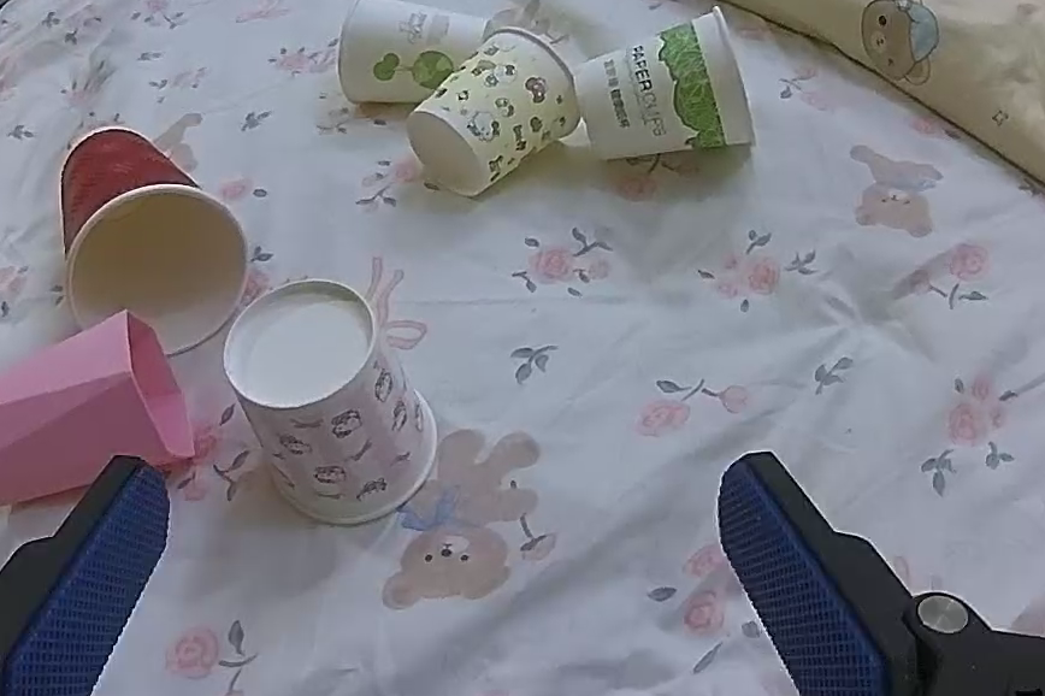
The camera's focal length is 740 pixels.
If this photo were mirrored horizontally, which would appear on the right, the patterned paper cup near 508,101 or the white paper cup near 348,438?
Options: the patterned paper cup | the white paper cup
the white paper cup
Which of the white paper cup near 348,438 or the red cup near 107,161 could be slid right, as the camera sees it, without getting any closer to the other?
Options: the red cup | the white paper cup
the white paper cup
If the red cup near 107,161 started tipping sideways toward the patterned paper cup near 508,101, which side of the red cup near 107,161, left or right as the camera sees it, would need a brace?
Options: right | left
right
Which of the white paper cup near 348,438 or the patterned paper cup near 508,101 sits with a smaller gap to the image's lower border?
Options: the white paper cup | the patterned paper cup
the white paper cup
Which of the white paper cup near 348,438 or the red cup near 107,161 has the larger y coordinate if y increases downward in the image?
Options: the white paper cup | the red cup
the white paper cup
